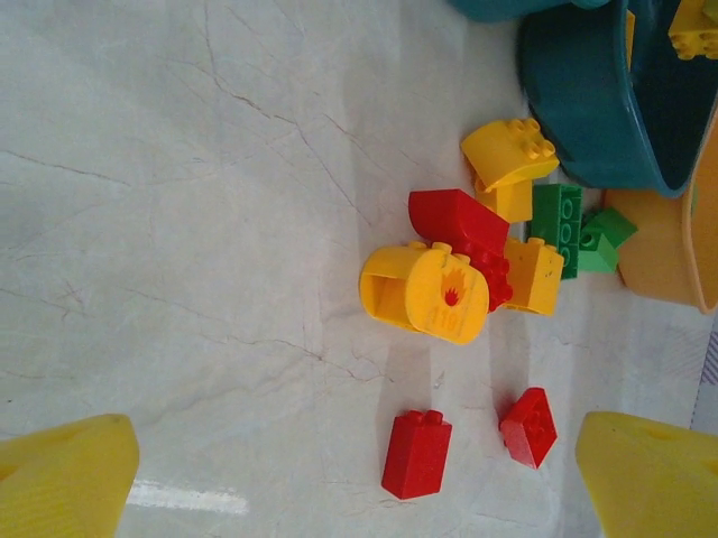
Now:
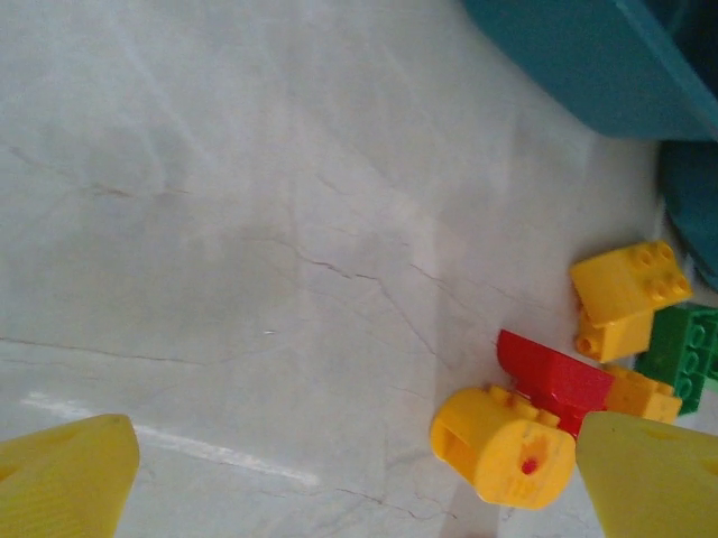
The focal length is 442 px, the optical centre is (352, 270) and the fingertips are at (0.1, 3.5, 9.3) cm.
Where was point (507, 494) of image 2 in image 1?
[435, 324]
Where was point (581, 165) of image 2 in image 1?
[458, 50]
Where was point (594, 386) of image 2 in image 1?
[495, 228]
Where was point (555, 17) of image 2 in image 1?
out of view
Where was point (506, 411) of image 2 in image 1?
[425, 249]
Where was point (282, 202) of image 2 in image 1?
[198, 28]
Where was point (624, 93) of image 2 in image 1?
out of view
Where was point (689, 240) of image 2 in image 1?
[549, 126]
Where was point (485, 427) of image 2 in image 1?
[408, 261]
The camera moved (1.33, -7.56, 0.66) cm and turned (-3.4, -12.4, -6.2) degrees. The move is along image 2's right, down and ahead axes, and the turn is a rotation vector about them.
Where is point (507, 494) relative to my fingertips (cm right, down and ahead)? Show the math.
Same point in image 1: (435, 324)
Lens distortion: small
Without the rotation = (435, 324) rotated by (3.4, 12.4, 6.2) degrees = (533, 315)
Shift in y = 315 - 494 = -179 px
Pixels from centre = 315 - 270 = 45 px
Depth = (focal length × move down - pixels from centre × move ahead) / shift = (442 × (-7.56) - 45 × 0.66) / (-179) = (-3341.52 - 29.7) / (-179) = -3371.22 / (-179) = 18.8 cm
Right of the camera ≈ 6.7 cm
Down from the camera ≈ 9.7 cm
Offset = (right, down, depth) - fingertips = (6.7, 9.7, 18.8) - (0.1, 3.5, 9.3) = (6.6, 6.2, 9.5) cm
Between the fingers? no
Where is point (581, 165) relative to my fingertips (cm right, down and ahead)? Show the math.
Same point in image 1: (458, 50)
Lens distortion: small
Without the rotation = (458, 50) rotated by (3.4, 12.4, 6.2) degrees = (601, 15)
Shift in y = 15 - 165 = -150 px
Pixels from centre = 15 - 270 = -255 px
Depth = (focal length × move down - pixels from centre × move ahead) / shift = (442 × (-7.56) - (-255) × 0.66) / (-150) = (-3341.52 - (-168.3)) / (-150) = -3173.22 / (-150) = 21.2 cm
Right of the camera ≈ 11.2 cm
Down from the camera ≈ -5.1 cm
Offset = (right, down, depth) - fingertips = (11.2, -5.1, 21.2) - (0.1, 3.5, 9.3) = (11.1, -8.6, 11.9) cm
Between the fingers? no
